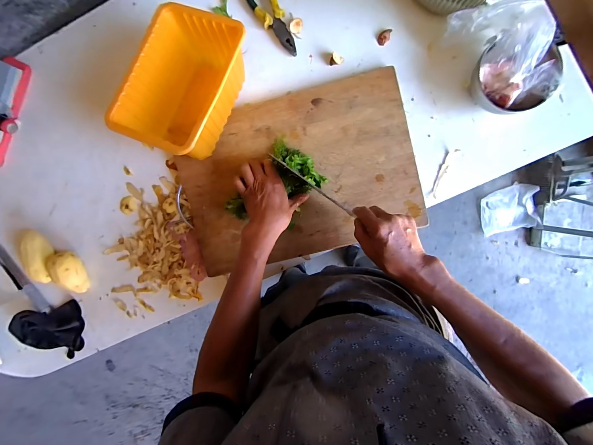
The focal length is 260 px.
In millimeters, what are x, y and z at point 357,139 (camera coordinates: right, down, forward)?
(125, -171, 539)

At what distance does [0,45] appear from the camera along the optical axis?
55.3 centimetres

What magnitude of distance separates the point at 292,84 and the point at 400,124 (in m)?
0.24

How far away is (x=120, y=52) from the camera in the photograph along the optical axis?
0.57m

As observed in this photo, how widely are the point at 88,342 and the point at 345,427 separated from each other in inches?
27.76

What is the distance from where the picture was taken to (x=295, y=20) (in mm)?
534

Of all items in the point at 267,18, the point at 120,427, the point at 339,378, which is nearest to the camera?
the point at 339,378

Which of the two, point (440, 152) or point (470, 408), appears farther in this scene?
point (440, 152)

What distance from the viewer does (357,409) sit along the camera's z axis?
0.797 ft

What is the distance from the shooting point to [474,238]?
1311mm

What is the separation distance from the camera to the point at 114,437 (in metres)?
1.59

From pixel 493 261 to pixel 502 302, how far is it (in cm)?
22.7

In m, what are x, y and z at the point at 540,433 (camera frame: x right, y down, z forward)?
(0.201, 0.174, 0.216)

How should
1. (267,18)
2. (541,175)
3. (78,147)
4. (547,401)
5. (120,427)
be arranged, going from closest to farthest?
(547,401)
(267,18)
(78,147)
(541,175)
(120,427)

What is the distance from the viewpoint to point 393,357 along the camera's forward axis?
28.7 centimetres

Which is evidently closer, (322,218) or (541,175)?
(322,218)

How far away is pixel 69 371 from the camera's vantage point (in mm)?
1560

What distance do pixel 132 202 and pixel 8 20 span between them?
0.42 m

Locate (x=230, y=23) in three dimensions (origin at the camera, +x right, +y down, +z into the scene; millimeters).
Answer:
(-112, -338, 447)

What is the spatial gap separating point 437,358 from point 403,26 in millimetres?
598

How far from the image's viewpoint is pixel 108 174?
23.59 inches

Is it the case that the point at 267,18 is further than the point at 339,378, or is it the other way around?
the point at 267,18

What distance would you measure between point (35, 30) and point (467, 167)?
967 millimetres
